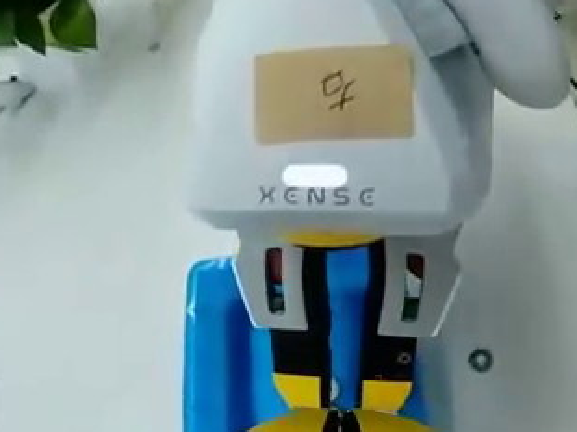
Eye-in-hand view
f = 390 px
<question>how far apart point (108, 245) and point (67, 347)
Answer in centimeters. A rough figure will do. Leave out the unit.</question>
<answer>9</answer>
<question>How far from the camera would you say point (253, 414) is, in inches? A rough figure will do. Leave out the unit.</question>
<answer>9</answer>
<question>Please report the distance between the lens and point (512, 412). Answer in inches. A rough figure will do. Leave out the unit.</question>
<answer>7</answer>
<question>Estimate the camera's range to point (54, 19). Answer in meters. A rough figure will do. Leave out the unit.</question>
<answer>0.35</answer>
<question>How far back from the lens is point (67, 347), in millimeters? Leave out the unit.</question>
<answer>269</answer>
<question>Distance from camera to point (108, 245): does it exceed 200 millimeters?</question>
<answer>Yes.</answer>
